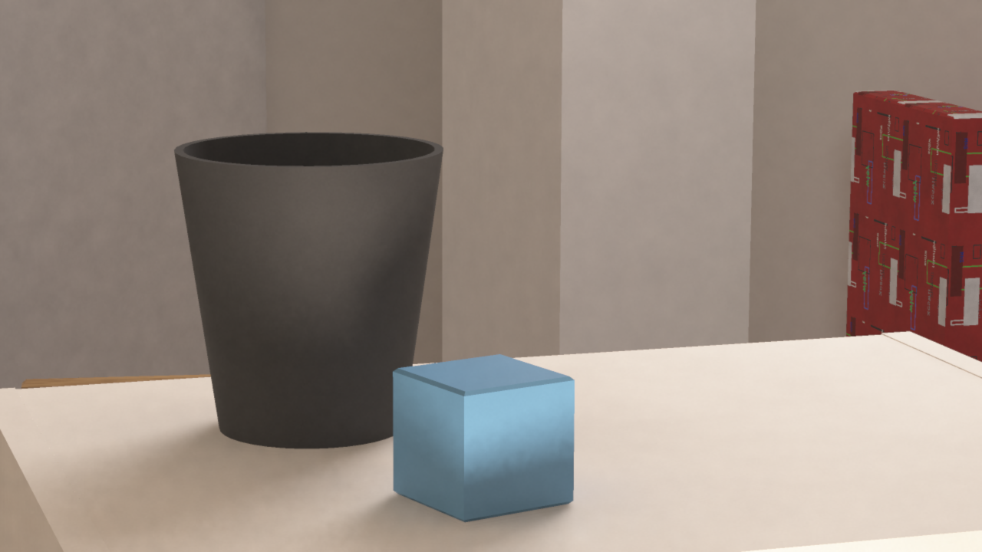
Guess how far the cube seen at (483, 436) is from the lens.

2.5 ft

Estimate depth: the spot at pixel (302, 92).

16.2 ft

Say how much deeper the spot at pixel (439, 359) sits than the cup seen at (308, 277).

13.1 ft

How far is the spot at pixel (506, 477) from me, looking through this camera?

2.5 ft

